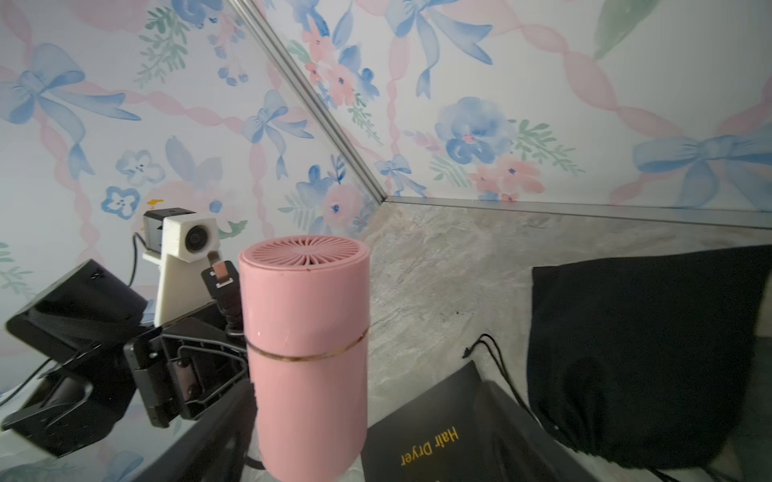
Forward gap along the approach axis between gripper tips and the filled black drawstring pouch at (639, 354)? (in millimetres) 118
Camera view: the filled black drawstring pouch at (639, 354) left or right of the gripper? right
